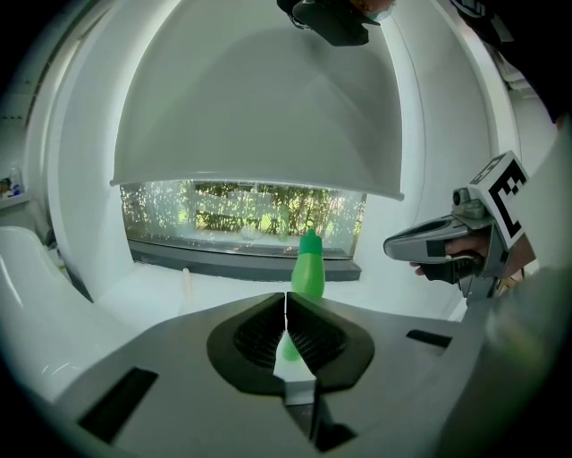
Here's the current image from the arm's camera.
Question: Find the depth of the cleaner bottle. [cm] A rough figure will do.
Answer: 16 centimeters or so.

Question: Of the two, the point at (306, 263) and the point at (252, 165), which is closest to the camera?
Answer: The point at (306, 263), by the look of it.

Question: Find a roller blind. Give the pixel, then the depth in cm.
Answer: (260, 116), 22 centimeters

